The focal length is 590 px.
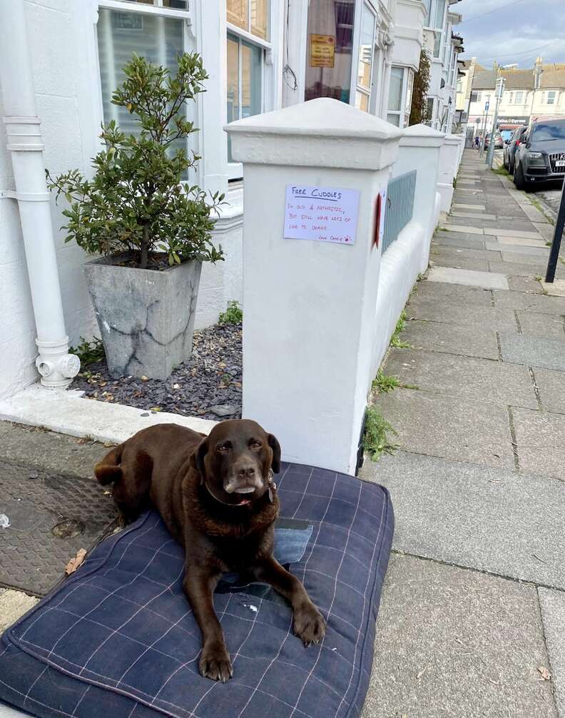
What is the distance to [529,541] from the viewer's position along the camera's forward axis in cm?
308

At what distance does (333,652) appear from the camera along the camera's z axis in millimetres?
2184

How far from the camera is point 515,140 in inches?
996

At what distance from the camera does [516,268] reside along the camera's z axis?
9352 millimetres

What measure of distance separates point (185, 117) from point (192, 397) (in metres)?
2.16

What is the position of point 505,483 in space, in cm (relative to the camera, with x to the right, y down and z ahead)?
(134, 75, 358)

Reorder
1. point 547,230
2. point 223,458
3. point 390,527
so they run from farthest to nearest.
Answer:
1. point 547,230
2. point 390,527
3. point 223,458

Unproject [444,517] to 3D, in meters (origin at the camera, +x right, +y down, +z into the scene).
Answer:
(0.89, 0.87, 3.26)

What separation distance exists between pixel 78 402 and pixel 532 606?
9.96 ft

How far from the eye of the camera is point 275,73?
21.1 ft

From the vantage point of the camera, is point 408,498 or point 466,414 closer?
point 408,498

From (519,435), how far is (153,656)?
304cm

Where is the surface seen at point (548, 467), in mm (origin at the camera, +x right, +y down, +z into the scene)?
(1698, 689, 3787)

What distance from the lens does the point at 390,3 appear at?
41.4 ft

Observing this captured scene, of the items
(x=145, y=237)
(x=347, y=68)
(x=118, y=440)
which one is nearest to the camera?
(x=118, y=440)

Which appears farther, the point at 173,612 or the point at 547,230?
the point at 547,230

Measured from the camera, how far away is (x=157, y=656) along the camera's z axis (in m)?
2.04

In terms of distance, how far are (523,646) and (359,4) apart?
30.1 feet

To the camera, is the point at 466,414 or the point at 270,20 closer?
the point at 466,414

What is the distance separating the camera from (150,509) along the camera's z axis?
115 inches

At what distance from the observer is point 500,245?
11141 millimetres

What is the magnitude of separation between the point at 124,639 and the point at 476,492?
2196 millimetres

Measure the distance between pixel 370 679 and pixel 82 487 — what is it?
1.85 m
